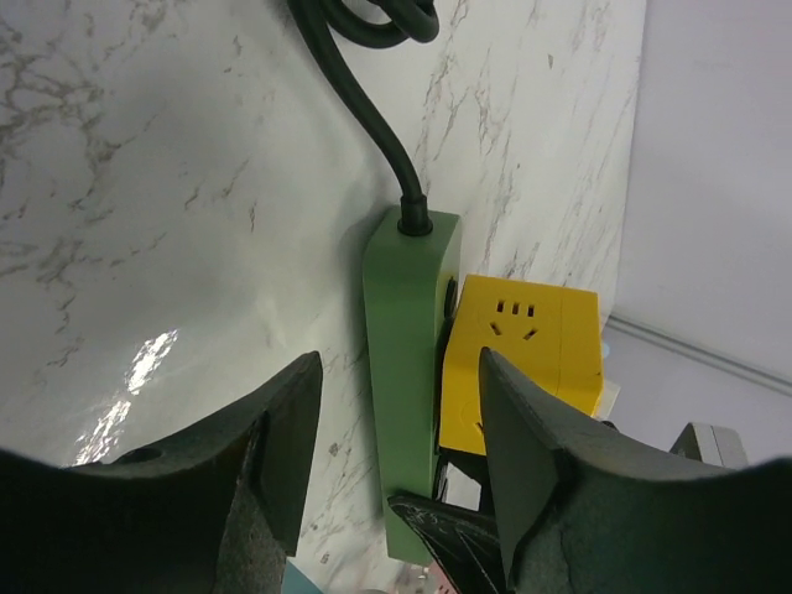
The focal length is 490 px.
Prompt: Suppose a hand passes sideways just in front of the lens, blocking the yellow plug at (542, 327) later than the green power strip at (408, 271). From which side, right or left, did it enter?
(1) left
(2) right
Response: (1) left

Prompt: If someone wants to set a spoon beside the yellow plug at (542, 327) on the side opposite the gripper, which side, right or left, in the camera's view should they use?
(1) left
(2) right
Response: (2) right

